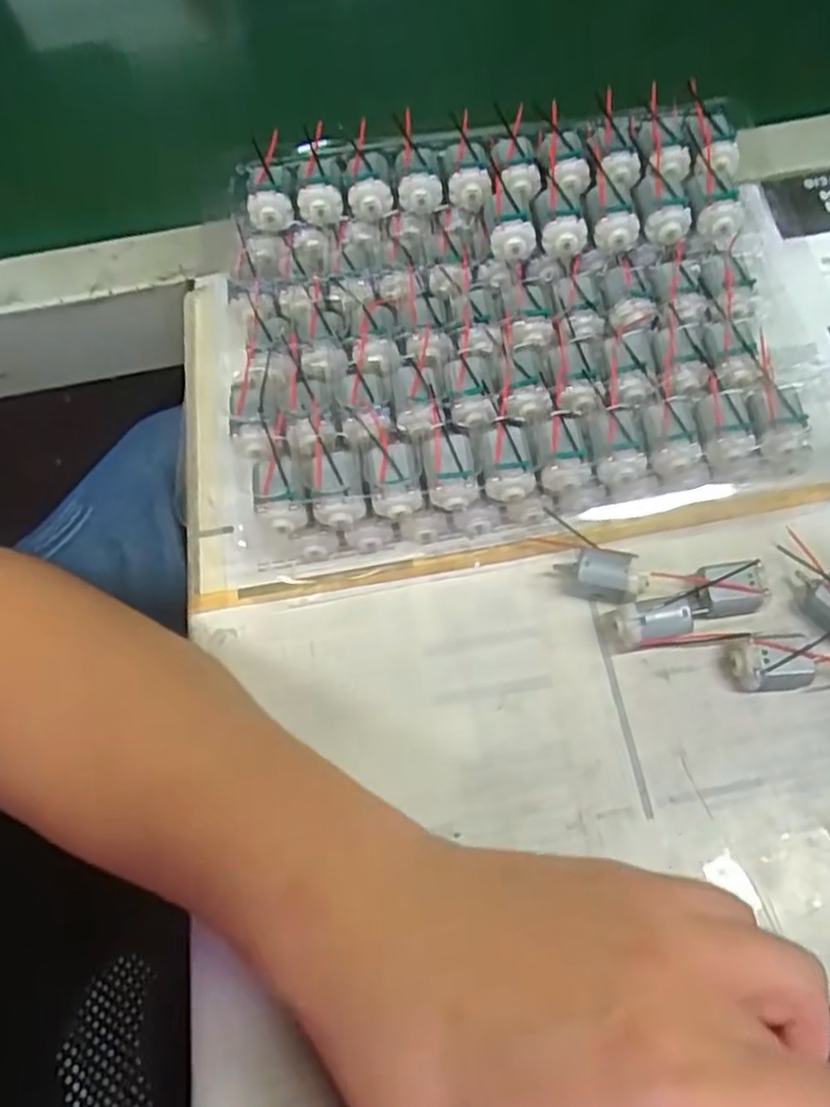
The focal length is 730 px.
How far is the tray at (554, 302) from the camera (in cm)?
32.0
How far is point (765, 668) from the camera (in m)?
0.264
